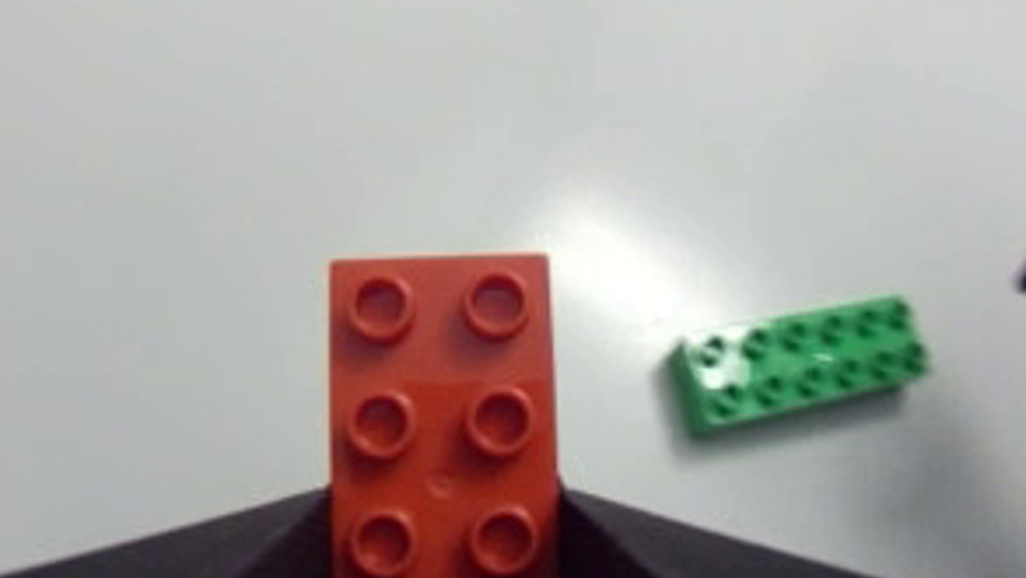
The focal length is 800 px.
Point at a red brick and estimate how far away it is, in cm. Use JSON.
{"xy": [446, 471], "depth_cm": 10.9}
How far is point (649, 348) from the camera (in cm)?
26.0
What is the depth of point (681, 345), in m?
0.245
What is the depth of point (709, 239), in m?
0.279
